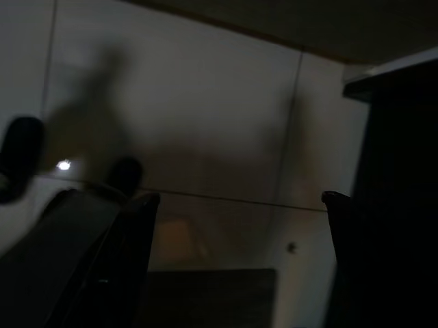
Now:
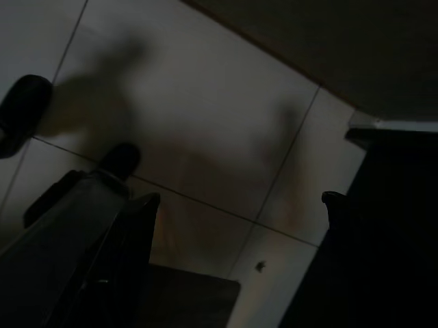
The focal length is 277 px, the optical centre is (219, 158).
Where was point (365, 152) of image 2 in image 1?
[367, 104]
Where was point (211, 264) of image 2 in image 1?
[242, 257]
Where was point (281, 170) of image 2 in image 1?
[287, 146]
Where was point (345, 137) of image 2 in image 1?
[344, 95]
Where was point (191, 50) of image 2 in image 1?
[164, 50]
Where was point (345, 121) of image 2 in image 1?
[338, 79]
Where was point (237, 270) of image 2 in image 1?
[269, 257]
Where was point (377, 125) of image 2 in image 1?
[371, 72]
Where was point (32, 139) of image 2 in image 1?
[35, 177]
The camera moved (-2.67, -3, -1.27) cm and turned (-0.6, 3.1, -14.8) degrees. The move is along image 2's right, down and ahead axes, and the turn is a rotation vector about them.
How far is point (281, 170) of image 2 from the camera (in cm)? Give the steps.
In image 1: (287, 146)
Lens distortion: small
Corrected for the turn = (287, 146) rotated by (0.6, -3.1, 14.8) degrees = (273, 159)
Disparity in y = 159 − 170 = -11 px
Pixels from centre = 159 − 158 = 1 px
Depth = (focal length × move down − pixels from centre × move ahead) / disparity = (277 × (-3) − 1 × (-1.27)) / (-11) = (-831 − (-1.27)) / (-11) = -829.73 / (-11) = 75.4 cm
